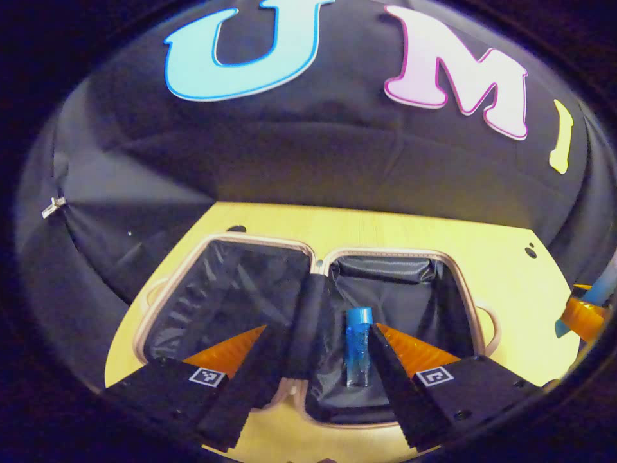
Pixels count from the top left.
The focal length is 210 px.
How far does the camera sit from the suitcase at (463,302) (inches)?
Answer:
9.2in
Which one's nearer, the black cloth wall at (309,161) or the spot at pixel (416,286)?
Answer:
the spot at pixel (416,286)
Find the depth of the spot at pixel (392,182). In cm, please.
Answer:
41.0cm
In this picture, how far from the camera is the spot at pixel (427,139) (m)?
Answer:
0.305m
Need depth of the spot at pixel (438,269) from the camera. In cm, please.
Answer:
31.7cm
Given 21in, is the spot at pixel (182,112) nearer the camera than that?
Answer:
yes
